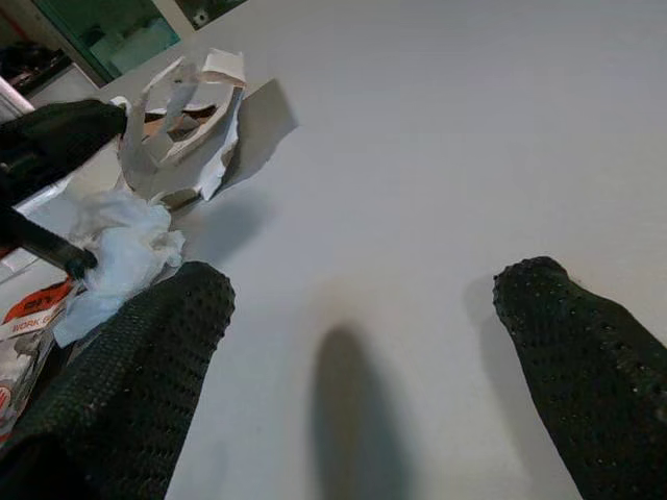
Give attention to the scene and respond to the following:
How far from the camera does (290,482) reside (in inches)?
4.28

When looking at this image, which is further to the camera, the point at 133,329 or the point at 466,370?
the point at 466,370

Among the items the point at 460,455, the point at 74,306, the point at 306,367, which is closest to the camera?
the point at 460,455

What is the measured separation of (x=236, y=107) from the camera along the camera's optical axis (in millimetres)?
265

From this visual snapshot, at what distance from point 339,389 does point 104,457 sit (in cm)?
7.2

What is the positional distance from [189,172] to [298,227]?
4.28 inches

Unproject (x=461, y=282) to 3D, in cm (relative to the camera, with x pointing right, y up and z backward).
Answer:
(3.8, -1.1, -12.5)

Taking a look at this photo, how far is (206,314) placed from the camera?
8.7 cm

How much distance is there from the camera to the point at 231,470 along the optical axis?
0.390 feet

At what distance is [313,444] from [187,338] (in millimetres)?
57

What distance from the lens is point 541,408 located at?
0.270 ft

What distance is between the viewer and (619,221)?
0.115 meters

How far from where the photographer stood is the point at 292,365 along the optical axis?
0.440 feet

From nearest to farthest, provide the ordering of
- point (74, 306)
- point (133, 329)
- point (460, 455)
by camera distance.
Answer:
point (133, 329), point (460, 455), point (74, 306)

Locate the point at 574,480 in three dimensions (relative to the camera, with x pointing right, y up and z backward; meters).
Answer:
(0.041, -0.040, -0.071)

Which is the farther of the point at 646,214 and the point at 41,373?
the point at 41,373

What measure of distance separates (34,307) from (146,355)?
8.32 inches

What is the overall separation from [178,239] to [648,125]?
20.0cm

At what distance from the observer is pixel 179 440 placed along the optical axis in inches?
2.88

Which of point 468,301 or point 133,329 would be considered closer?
point 133,329

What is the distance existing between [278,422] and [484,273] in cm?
7.4

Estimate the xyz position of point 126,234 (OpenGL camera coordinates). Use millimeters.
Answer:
(-99, 5, -201)

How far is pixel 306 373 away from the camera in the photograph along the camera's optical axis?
12.9cm
